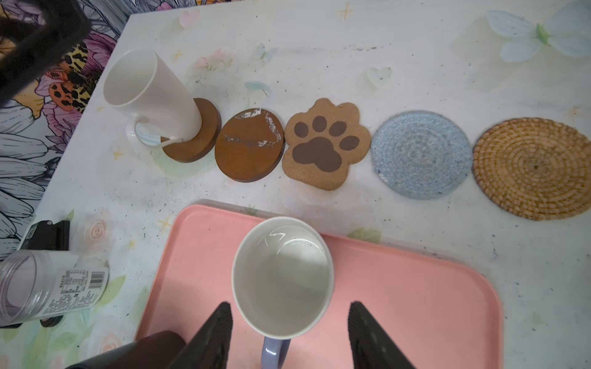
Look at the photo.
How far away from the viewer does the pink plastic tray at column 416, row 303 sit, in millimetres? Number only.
211

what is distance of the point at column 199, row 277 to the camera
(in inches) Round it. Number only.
11

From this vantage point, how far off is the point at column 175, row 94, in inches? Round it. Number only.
10

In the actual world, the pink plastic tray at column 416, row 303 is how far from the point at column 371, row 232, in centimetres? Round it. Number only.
8

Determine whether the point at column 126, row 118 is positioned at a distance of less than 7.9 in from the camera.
no

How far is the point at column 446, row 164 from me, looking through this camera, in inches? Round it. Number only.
9

